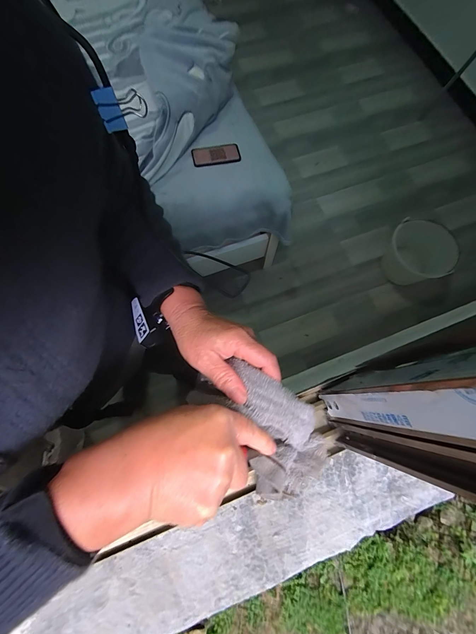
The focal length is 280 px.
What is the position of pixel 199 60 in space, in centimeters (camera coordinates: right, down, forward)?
(-12.3, -83.2, 91.0)

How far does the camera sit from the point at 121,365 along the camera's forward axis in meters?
0.437

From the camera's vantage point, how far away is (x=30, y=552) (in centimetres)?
15.7

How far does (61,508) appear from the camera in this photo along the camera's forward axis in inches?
6.79

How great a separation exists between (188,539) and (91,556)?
0.143m

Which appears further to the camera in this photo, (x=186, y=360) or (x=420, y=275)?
(x=420, y=275)

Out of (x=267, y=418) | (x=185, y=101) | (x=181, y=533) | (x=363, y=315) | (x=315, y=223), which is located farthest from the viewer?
(x=315, y=223)

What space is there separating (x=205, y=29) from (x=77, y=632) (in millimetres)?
1450

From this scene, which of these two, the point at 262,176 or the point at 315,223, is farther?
the point at 315,223

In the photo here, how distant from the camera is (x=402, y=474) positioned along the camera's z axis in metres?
0.315

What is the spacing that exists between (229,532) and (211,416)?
16.6 centimetres

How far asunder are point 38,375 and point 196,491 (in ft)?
0.455

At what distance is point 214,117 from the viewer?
966 millimetres

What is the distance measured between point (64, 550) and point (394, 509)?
12.40 inches

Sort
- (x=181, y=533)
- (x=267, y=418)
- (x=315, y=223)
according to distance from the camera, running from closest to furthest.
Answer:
(x=267, y=418)
(x=181, y=533)
(x=315, y=223)

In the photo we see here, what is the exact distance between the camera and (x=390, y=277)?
4.748 feet

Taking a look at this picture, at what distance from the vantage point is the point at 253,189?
0.971m

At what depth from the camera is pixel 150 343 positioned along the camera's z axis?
0.339m

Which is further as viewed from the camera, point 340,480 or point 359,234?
point 359,234

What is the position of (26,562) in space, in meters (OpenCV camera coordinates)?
(-0.118, 0.137, 0.156)

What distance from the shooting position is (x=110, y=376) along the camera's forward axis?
0.427 m

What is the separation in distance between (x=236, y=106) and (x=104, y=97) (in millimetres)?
1057

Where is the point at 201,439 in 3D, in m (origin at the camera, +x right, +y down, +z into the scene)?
(-0.027, 0.091, 0.209)
